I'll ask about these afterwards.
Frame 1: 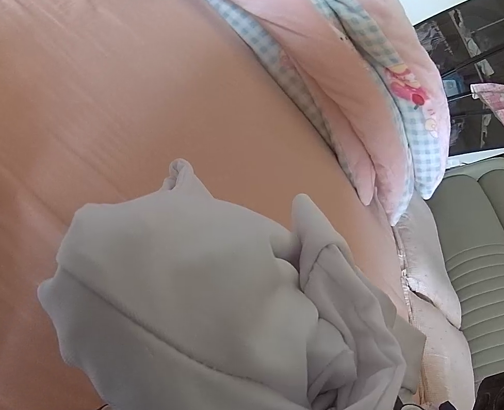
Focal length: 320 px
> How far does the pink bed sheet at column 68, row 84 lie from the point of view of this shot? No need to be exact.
24 cm.
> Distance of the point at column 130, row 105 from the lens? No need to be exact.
29 cm.
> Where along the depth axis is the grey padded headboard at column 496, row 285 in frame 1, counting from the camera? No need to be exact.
87 cm.
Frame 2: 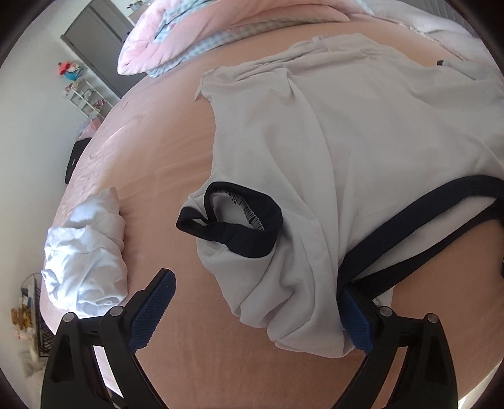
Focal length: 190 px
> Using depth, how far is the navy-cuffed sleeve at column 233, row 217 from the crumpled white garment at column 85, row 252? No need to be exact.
20 cm.
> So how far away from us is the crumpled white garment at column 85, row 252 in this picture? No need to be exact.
17 cm.
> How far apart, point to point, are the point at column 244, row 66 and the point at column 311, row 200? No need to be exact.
33 cm.
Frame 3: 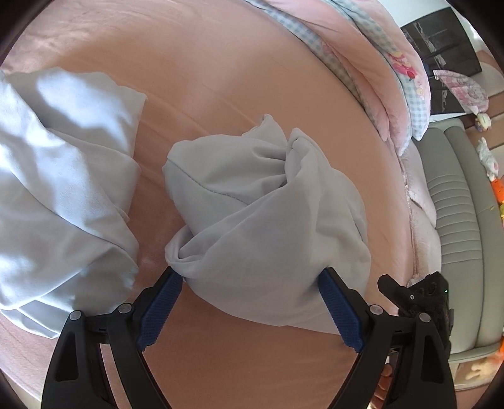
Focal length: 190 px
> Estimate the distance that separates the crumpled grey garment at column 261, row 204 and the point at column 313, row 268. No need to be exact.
5 cm.
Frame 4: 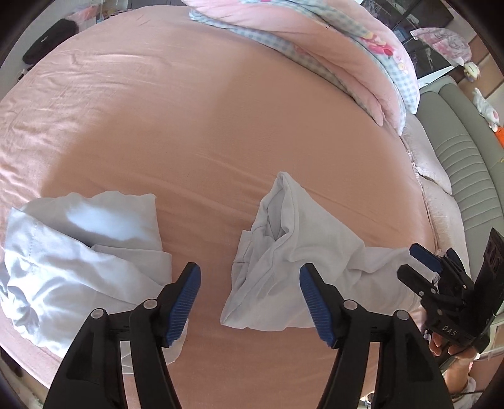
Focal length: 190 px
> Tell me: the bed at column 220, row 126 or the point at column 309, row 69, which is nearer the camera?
The bed at column 220, row 126.
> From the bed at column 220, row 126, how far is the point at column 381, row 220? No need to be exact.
35 cm.
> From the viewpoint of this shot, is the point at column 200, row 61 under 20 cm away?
No.
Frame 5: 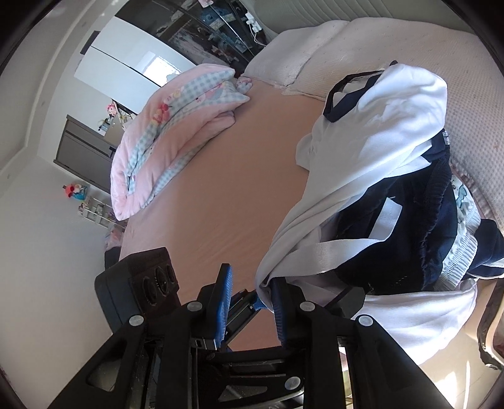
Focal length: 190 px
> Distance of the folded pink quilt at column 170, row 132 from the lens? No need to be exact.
71 cm.
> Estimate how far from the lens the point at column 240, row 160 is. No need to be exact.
55 cm.
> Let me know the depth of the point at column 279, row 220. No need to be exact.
35 cm.
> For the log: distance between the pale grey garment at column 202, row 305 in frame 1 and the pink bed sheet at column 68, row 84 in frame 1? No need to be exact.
27 cm.
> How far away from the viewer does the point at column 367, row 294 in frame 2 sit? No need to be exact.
9 cm.
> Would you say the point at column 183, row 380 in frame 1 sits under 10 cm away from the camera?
Yes.
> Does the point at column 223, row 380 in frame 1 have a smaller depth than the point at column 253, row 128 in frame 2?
Yes.
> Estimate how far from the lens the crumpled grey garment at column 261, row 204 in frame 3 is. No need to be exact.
9 cm.
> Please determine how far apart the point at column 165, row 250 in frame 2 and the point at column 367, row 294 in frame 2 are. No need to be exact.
17 cm.
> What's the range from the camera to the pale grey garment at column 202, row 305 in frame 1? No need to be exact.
8 cm.
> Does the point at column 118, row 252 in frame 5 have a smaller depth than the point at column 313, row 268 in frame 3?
No.
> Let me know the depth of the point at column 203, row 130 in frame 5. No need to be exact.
74 cm.
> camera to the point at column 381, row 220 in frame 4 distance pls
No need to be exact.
33 cm.
